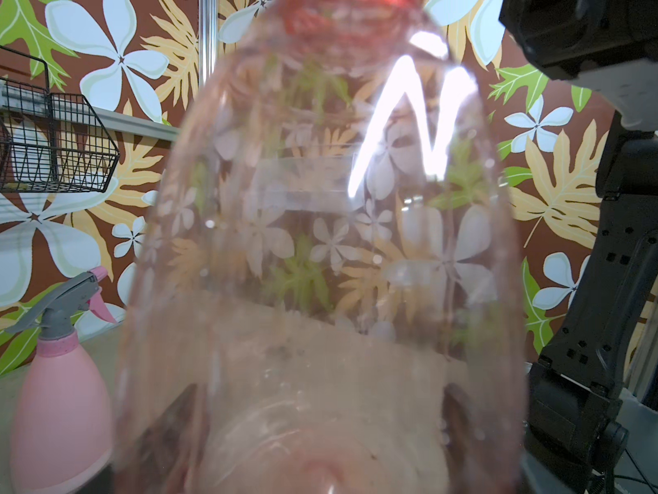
Query: How far into the scene is the pink bottle at (58,385), counting from the camera?
Result: 10.5in
Query: What distance separates pixel (91,379) from the camera?
Result: 11.5in
Query: Check whether pixel (329,409) lies at a greater depth than pixel (86,358). Answer yes or no.
Result: no
Query: Is it the case that pixel (531,317) is closer to the camera than pixel (615,64)? Answer yes or no.
Result: no
Query: Range to pixel (537,92)?
Result: 20.4in
Query: What's the straight distance from pixel (86,358) over to the pink bottle at (58,385)?
Result: 1.2in
Query: Can you measure pixel (537,92) to pixel (329,409)?
Result: 26.0in
Query: Pixel (77,174): less than 30in from camera? Answer yes or no.
Result: yes
